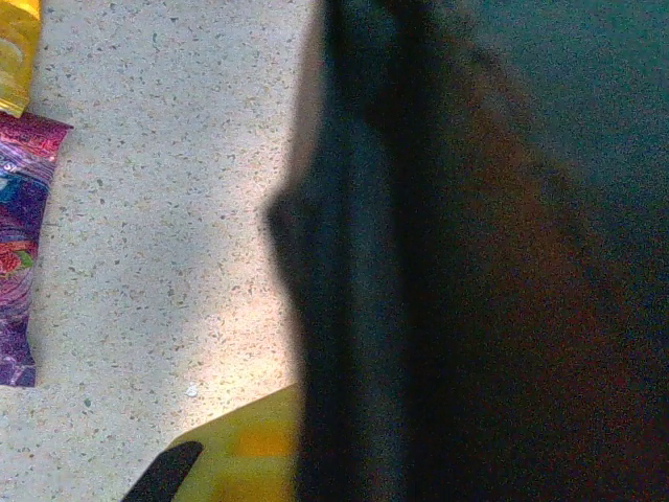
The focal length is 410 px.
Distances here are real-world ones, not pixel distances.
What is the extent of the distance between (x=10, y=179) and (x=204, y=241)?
113 mm

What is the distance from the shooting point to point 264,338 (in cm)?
30.6

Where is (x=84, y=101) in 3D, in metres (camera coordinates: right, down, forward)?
(-0.157, -0.093, 0.252)

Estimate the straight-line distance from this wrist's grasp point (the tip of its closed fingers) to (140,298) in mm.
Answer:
220

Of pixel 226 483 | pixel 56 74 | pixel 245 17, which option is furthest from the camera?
pixel 245 17

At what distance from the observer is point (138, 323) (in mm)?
270

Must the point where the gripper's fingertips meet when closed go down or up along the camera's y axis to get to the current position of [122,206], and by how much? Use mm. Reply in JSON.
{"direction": "up", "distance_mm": 63}

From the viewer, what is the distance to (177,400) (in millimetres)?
282

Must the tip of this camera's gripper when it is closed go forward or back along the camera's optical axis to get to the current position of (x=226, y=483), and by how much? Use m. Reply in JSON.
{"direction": "back", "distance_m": 0.034}

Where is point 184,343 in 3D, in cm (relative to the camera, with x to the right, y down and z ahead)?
(-10.4, 6.5, 28.3)

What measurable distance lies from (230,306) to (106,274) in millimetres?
84

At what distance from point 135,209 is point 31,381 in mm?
120

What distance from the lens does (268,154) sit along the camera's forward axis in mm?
301

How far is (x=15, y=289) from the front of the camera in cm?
22.4

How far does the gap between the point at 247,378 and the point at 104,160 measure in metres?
0.178

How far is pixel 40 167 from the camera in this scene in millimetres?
237

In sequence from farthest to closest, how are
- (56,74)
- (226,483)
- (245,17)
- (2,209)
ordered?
(245,17) → (56,74) → (2,209) → (226,483)

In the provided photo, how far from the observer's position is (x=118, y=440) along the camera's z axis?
26.8 cm

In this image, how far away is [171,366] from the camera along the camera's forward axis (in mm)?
280

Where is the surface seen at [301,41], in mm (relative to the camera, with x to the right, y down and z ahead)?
(-25, -159, 309)

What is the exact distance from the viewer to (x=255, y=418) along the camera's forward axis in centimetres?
7.0

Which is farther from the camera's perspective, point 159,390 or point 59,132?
point 159,390

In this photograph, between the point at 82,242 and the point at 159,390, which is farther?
the point at 159,390

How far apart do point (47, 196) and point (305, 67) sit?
0.197 m

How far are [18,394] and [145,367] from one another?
71 millimetres

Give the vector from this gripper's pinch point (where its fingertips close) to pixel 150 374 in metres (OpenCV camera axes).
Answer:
(-0.126, 0.050, 0.181)

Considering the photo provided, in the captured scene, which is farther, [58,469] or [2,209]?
[58,469]
